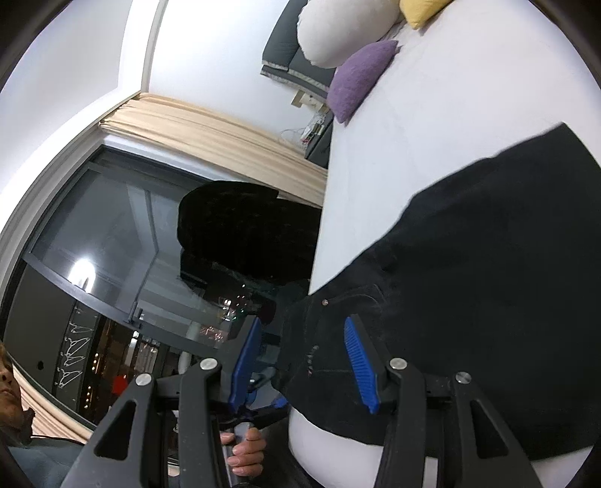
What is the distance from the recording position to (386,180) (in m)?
0.368

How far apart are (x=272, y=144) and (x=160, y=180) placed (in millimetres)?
991

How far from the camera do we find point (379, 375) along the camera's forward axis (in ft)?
0.250

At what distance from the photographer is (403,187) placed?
0.312 meters

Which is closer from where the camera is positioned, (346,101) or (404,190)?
(404,190)

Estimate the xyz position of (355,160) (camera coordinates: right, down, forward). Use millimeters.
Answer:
(140, -254, 545)

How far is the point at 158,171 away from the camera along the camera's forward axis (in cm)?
156.1

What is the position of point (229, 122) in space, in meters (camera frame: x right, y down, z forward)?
(-0.637, -1.228, 1.748)

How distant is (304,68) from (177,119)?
3.673ft

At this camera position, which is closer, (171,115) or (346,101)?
(346,101)

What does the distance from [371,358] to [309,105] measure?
199.2cm

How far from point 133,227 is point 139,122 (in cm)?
89.8

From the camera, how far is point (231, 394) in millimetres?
72

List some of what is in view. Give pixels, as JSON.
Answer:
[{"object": "dark glass door", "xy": [113, 244]}, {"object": "jeans", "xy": [470, 285]}]

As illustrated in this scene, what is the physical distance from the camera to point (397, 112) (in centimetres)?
40.4

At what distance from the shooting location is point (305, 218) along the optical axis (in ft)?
4.362

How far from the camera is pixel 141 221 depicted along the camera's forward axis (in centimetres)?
150.5

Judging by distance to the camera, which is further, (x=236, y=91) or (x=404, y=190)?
(x=236, y=91)
